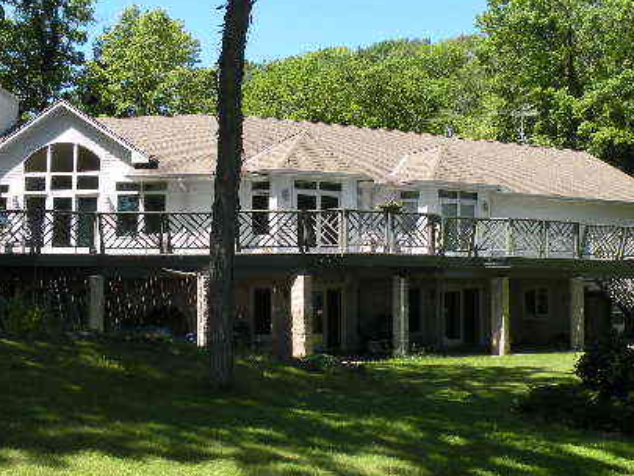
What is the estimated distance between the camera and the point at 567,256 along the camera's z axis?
27.9m

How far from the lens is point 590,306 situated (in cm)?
3417

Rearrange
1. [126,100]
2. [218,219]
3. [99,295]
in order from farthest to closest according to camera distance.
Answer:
[126,100], [99,295], [218,219]

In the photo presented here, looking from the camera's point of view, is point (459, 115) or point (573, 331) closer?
point (573, 331)

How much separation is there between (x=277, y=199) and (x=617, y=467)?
15717 millimetres

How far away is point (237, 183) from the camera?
1326 centimetres

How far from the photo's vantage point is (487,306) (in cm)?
2964

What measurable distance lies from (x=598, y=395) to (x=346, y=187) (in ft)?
44.3

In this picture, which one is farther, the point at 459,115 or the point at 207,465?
the point at 459,115

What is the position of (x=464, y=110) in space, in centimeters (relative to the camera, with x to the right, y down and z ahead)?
(1064, -924, 6246)

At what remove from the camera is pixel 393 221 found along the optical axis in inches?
948

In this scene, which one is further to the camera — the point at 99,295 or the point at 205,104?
the point at 205,104

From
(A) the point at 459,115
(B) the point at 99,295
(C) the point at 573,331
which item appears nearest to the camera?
(B) the point at 99,295

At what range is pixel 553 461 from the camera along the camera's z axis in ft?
33.9

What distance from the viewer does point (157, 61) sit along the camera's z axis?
44.7 meters

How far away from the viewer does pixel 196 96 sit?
45823mm

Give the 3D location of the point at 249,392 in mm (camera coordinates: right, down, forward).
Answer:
(-1056, 2412, 13540)

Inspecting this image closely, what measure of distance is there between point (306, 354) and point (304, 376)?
5031 mm

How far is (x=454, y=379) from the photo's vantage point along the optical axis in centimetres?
1871

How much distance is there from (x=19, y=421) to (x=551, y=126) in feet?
131

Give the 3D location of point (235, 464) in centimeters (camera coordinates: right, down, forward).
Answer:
(-87, 241, 922)

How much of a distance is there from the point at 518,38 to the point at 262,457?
3888 centimetres

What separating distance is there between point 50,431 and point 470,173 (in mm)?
20673
